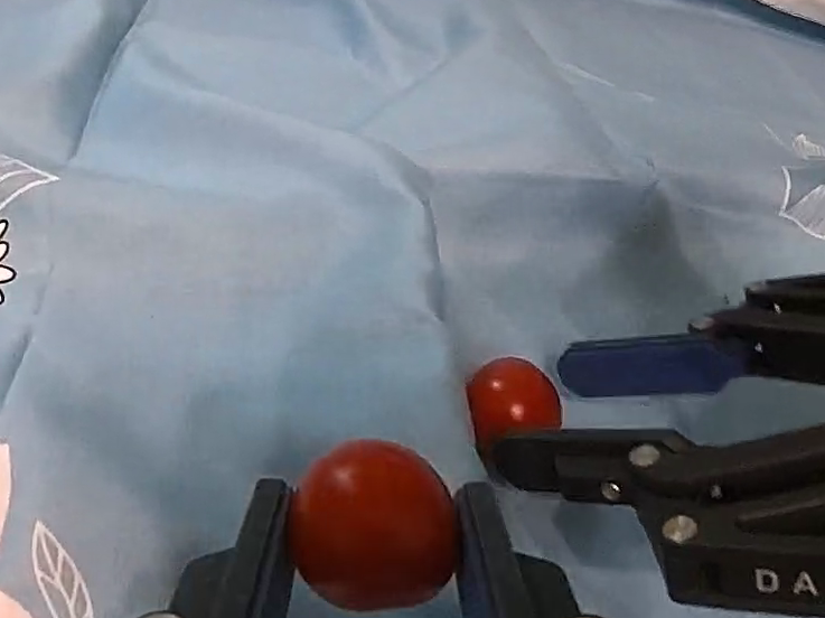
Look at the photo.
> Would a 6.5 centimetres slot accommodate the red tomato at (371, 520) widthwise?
yes
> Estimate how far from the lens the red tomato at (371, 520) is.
It's roughly 10.4 centimetres from the lens.
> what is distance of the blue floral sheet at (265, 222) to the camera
Somewhere near 22.8 centimetres.
